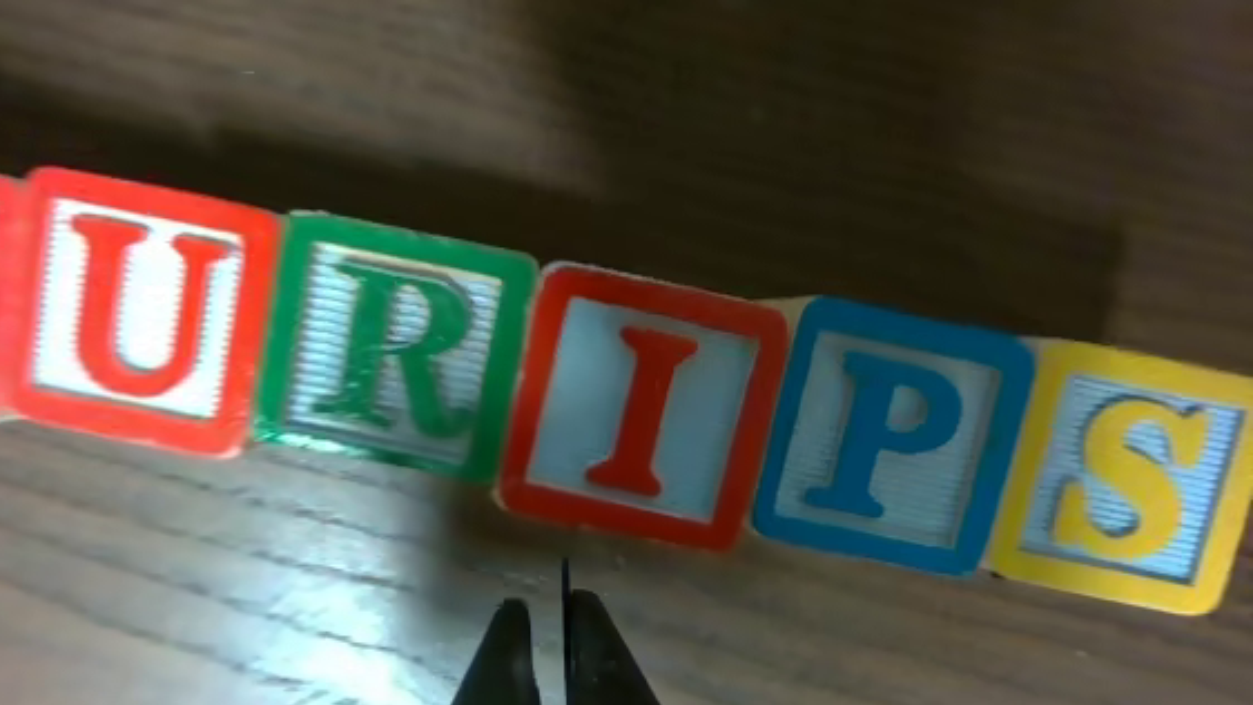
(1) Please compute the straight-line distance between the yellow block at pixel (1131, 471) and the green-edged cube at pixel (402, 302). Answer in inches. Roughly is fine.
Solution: around 4 inches
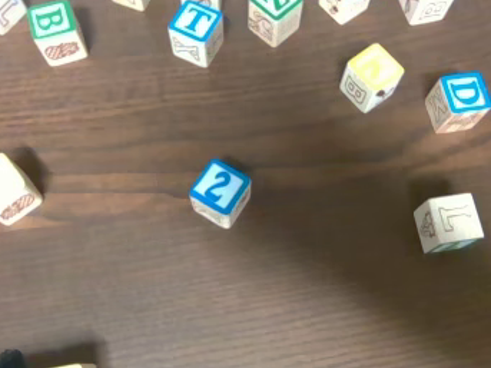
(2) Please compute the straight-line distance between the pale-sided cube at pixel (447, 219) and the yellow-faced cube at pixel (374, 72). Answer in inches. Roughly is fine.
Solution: around 5 inches
